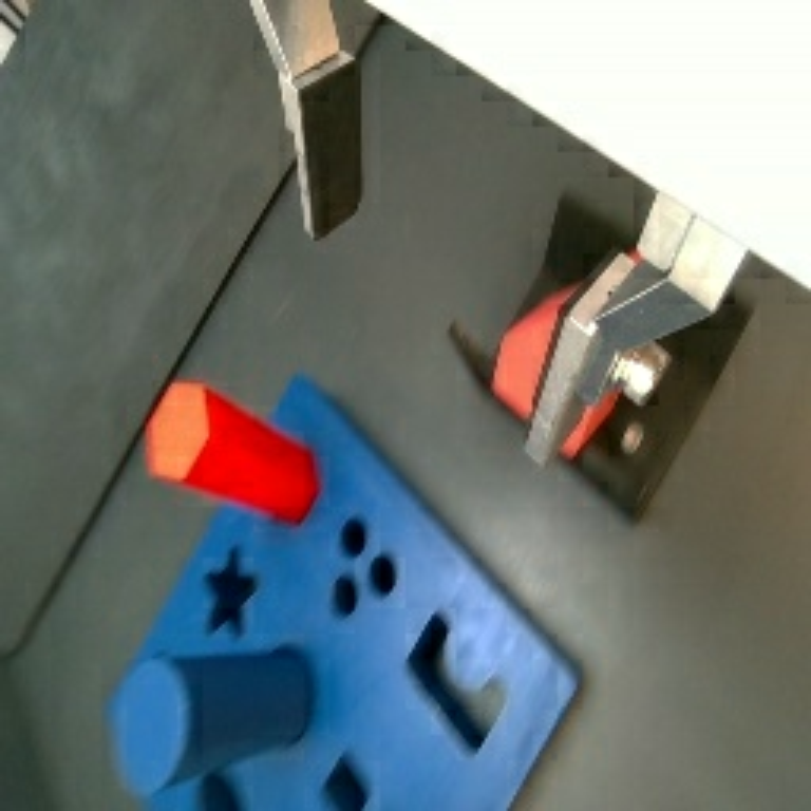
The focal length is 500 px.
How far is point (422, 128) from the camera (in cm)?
42.2
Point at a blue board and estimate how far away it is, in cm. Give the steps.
Position in the image: (432, 692)
Endpoints: (188, 570), (530, 764)
Span in pixels = √((530 − 188)² + (764 − 570)²) = 393 px
True span ≈ 24.1 cm
Depth = focal length × true span / span in pixels = 500 × 24.1 / 393 = 30.7 cm
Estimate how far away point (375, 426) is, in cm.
37.5
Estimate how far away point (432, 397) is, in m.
0.36
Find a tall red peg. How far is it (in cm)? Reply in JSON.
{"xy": [197, 438], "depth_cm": 23.8}
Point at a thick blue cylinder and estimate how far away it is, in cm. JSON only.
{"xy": [172, 720], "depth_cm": 20.9}
